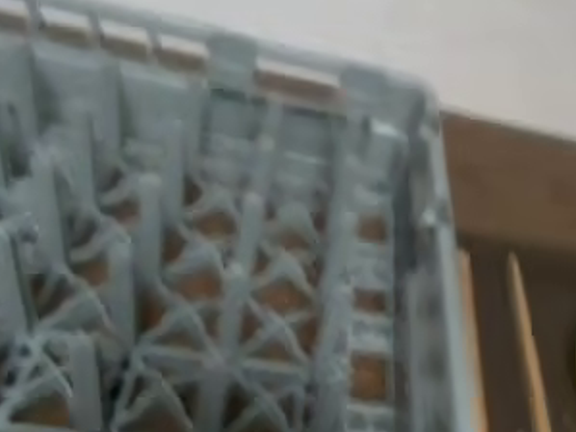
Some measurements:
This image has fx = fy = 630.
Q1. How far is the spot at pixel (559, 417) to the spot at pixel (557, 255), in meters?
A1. Looks like 0.157 meters.

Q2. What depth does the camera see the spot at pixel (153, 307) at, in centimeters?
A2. It's 39.8 centimeters away.

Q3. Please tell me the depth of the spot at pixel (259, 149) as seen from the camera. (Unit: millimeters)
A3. Looks like 505 millimeters.

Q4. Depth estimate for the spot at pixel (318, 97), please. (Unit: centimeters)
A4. I'd say 48.7 centimeters.

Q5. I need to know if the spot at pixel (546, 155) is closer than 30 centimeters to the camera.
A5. No.

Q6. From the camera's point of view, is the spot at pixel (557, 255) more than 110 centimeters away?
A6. No.

